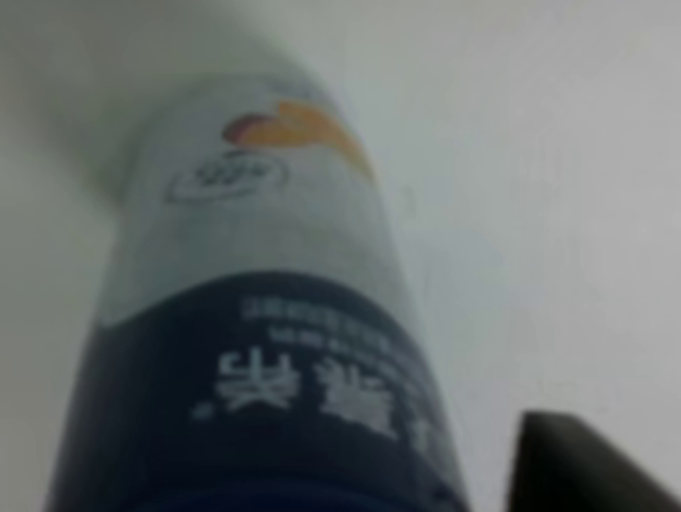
**Question:** how far is the point at <591, 303> from the point at <164, 76> in real life
(Unit: cm)
**Answer:** 10.9 cm.

**Question:** 10 cm: is the point at <164, 76> farther than that from the camera? Answer yes or no.
**Answer:** Yes.

**Question:** The point at <550, 20> is how far from the camera, in cm?
**Answer:** 23.0 cm.

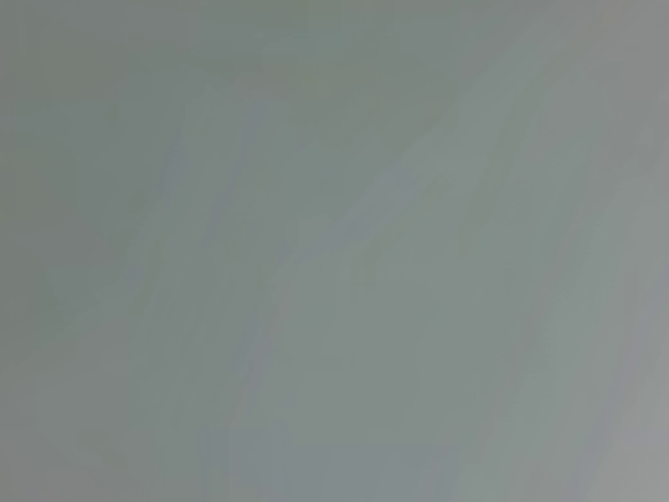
**Question:** how far is the point at <595, 245> from the point at <389, 184> in real life
(Unit: cm)
**Answer:** 6.1 cm.

**Question:** 30 cm: is the point at <536, 423> farther than that from the camera? Answer yes or no.
**Answer:** Yes.

**Question:** The point at <510, 330> is how far from the camera, in cm?
**Answer:** 43.2 cm.

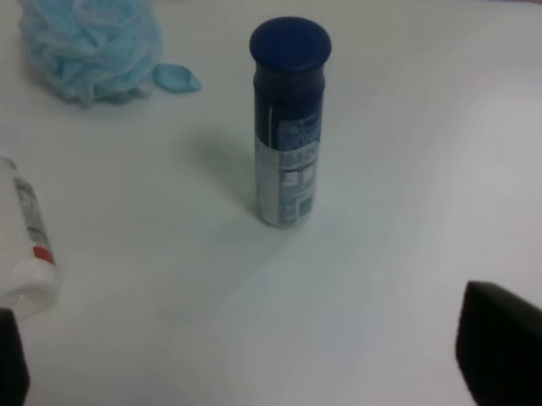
**Question:** how far is the point at <128, 379> from the point at <105, 320> in real life
(Unit: cm)
**Answer:** 4.9 cm.

**Question:** 30 cm: is the point at <434, 244> farther than that from the camera? Answer yes or no.
**Answer:** Yes.

**Question:** The point at <284, 275> is how far from the camera, in cm?
**Answer:** 40.9 cm.

